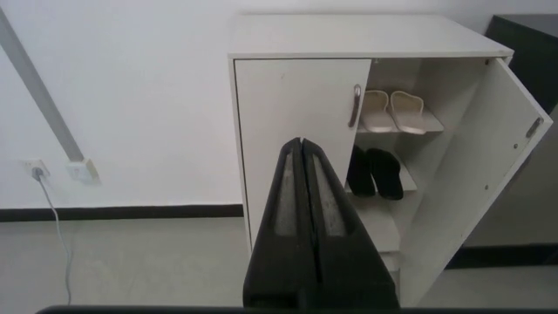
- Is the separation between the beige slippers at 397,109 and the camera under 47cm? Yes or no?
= No.
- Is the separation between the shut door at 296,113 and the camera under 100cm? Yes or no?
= Yes.
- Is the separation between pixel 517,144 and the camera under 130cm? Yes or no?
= Yes.
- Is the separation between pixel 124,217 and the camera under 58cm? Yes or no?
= No.
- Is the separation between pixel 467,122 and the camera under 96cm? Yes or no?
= Yes.
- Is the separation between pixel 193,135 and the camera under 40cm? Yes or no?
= No.
